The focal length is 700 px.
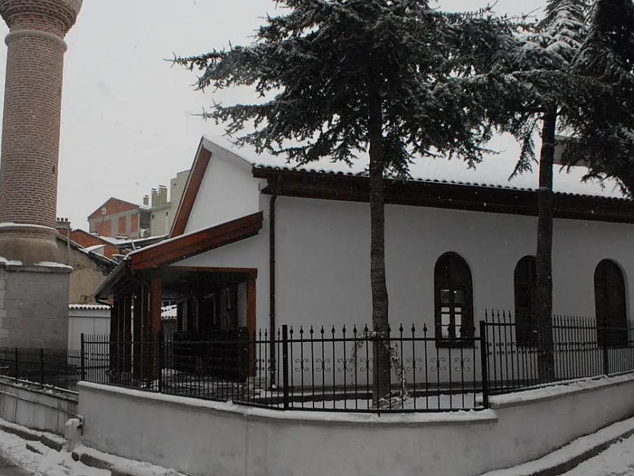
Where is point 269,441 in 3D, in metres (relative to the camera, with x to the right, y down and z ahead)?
(-0.52, 2.22, 7.63)

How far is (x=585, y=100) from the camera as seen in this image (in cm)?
1125

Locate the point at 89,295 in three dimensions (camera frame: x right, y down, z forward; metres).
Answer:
(-9.16, 2.33, 27.84)

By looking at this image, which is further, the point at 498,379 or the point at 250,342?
the point at 498,379

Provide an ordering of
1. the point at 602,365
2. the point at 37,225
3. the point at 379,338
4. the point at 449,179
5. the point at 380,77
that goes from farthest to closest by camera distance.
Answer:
the point at 37,225 → the point at 449,179 → the point at 602,365 → the point at 380,77 → the point at 379,338

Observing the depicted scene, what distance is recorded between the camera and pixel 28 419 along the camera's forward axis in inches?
573

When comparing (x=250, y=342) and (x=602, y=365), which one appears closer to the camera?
(x=250, y=342)

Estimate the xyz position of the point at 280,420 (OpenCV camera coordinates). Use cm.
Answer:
(-40, 198, 756)

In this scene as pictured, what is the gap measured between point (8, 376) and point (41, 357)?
137 inches

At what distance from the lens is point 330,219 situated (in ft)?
42.3

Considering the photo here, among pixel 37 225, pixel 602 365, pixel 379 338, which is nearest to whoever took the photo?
pixel 379 338

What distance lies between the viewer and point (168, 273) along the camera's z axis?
39.4 ft

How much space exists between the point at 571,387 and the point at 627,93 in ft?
16.8

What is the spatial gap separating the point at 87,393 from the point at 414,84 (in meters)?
7.22

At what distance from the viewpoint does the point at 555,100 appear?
1071 cm

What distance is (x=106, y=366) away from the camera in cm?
1158

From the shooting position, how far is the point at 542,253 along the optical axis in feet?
38.0

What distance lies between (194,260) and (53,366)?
5127mm

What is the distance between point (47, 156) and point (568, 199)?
42.8ft

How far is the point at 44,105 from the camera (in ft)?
60.5

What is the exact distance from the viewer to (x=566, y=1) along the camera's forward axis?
12.4 m

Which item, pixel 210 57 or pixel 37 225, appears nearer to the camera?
pixel 210 57

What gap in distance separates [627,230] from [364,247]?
264 inches
